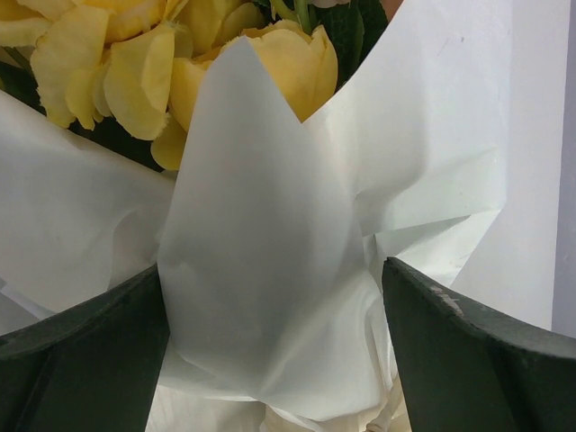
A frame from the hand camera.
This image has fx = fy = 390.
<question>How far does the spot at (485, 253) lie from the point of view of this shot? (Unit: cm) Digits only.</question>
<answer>33.4</answer>
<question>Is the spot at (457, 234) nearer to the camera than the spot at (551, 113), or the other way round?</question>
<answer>spot at (457, 234)</answer>
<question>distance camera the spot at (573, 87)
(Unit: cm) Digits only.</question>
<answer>49.3</answer>
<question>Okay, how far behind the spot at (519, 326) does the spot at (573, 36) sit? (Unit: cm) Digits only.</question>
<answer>39.5</answer>
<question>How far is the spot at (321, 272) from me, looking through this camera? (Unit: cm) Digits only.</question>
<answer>12.3</answer>
